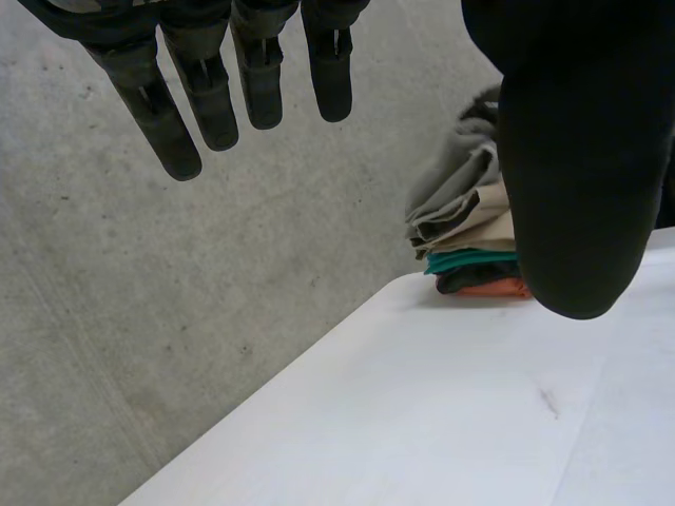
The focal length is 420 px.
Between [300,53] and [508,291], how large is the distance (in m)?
0.71

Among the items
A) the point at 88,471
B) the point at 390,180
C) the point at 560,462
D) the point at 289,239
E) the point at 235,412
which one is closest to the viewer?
the point at 560,462

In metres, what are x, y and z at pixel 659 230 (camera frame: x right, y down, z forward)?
(0.486, -0.040, 0.621)

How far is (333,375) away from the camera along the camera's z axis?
2.165 ft

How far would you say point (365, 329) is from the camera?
0.79 m

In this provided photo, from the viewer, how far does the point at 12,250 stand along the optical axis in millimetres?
554

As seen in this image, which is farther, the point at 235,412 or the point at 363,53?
the point at 363,53

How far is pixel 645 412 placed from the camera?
1.106ft

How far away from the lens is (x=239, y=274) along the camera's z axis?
0.77 metres

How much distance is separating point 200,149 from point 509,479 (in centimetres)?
68.6

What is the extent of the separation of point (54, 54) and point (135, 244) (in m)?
0.31

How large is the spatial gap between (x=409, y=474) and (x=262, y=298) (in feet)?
1.55

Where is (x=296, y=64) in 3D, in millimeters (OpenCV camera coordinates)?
(-95, -438, 940)

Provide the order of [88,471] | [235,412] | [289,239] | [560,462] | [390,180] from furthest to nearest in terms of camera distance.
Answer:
[390,180]
[289,239]
[235,412]
[88,471]
[560,462]

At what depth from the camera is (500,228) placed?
58.0cm

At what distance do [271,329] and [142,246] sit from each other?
0.905 feet

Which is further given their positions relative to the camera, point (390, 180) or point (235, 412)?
point (390, 180)

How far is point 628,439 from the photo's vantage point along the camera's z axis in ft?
1.06

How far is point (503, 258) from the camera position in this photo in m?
0.60

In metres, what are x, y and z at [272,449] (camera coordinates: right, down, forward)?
(-0.085, 0.249, 0.532)

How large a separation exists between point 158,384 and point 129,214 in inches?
10.76

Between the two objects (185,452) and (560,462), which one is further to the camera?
(185,452)

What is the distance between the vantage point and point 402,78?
119.4 centimetres
